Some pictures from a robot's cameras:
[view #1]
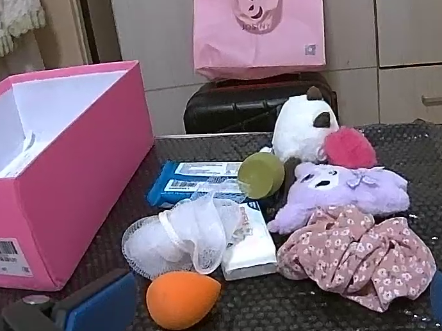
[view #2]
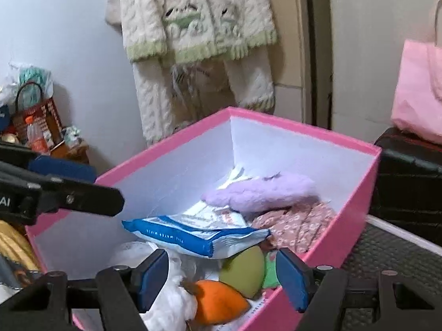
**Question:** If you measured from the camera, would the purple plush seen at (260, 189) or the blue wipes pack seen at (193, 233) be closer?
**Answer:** blue wipes pack

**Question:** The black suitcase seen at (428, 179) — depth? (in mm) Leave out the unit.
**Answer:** 653

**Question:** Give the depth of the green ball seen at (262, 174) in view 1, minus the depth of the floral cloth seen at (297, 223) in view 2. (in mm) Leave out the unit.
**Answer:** 123

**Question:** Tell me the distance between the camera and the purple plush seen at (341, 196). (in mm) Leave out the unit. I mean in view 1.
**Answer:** 379

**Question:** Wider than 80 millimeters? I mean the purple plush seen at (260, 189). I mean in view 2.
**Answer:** No.

